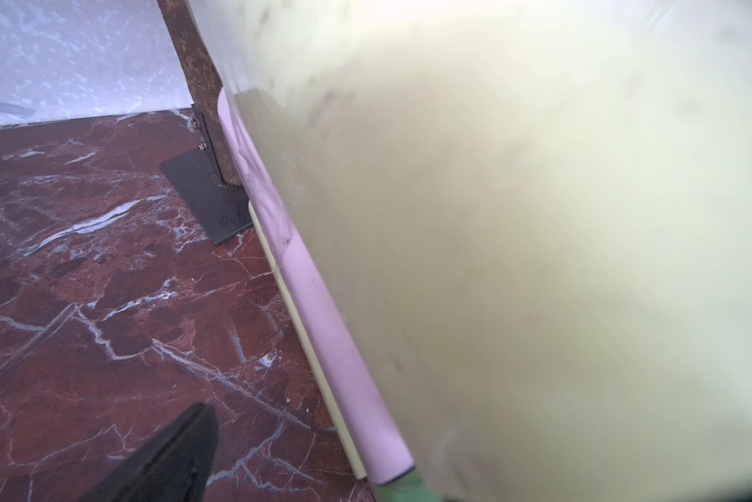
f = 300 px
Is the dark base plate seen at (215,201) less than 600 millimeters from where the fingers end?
Yes.
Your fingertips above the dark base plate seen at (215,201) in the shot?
No.
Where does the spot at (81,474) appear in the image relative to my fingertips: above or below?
Below.
